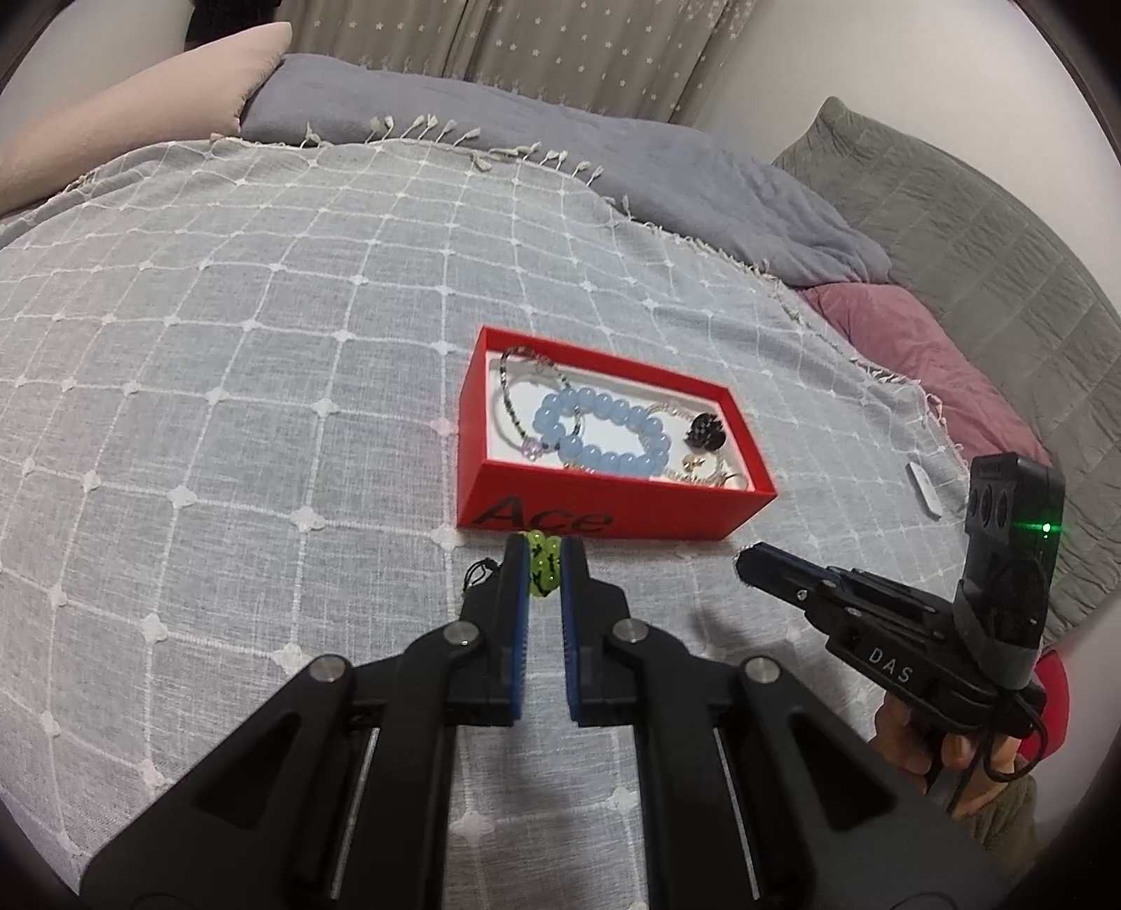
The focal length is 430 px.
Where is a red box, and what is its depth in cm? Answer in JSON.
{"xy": [602, 514], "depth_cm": 21.8}
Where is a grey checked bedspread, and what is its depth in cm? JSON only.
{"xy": [245, 365], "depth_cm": 22.4}
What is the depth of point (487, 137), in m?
0.534
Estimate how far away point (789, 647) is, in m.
0.229
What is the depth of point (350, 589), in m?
0.175
